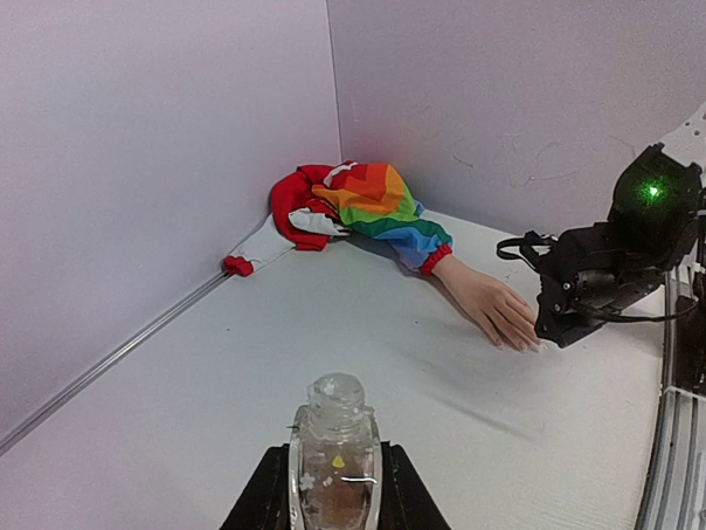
The surface at (385, 495) has a depth from the camera of 7 centimetres.
With the surface at (412, 451) set to zero depth, the surface at (548, 177) sits at 25 centimetres.
Of the surface at (614, 5) and the surface at (596, 319), the one nearer the lens is the surface at (596, 319).
In camera coordinates, the surface at (172, 152) has a depth of 56 centimetres.
Seen from the camera, the surface at (338, 357) lies at a depth of 53 centimetres.
The vector from the surface at (412, 451) to the surface at (172, 152) has a length of 54 centimetres.
